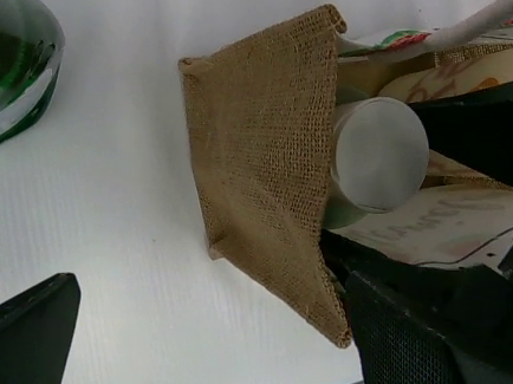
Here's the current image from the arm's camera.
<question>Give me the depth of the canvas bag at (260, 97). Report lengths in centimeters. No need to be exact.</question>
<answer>21</answer>
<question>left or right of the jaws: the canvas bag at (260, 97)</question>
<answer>right</answer>
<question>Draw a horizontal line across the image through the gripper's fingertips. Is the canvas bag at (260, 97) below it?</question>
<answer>no</answer>
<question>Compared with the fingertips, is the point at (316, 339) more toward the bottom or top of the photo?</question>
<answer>bottom</answer>
